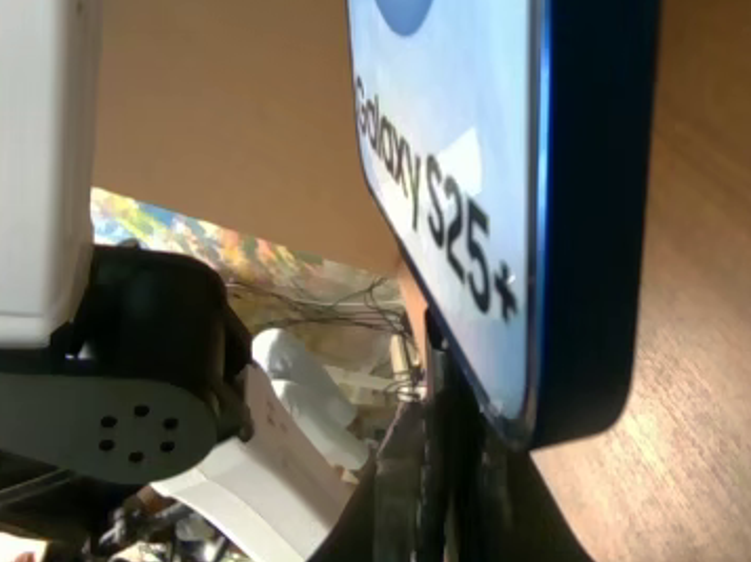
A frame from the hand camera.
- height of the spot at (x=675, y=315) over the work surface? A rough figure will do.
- 0 inches
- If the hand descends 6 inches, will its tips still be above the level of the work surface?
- yes
